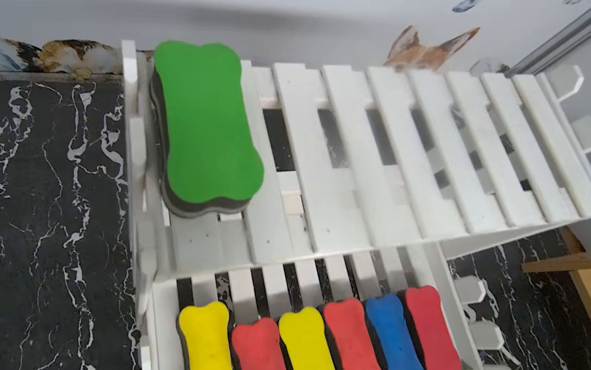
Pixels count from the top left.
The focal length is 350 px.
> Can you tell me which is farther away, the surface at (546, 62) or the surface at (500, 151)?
The surface at (546, 62).
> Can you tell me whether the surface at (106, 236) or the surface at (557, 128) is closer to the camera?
The surface at (557, 128).
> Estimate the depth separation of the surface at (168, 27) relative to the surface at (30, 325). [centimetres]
12.1 centimetres.
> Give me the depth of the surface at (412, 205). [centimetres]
19.5 centimetres.
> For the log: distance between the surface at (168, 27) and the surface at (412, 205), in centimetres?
38.4 centimetres.
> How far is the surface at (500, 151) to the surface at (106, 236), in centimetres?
37.4 centimetres.
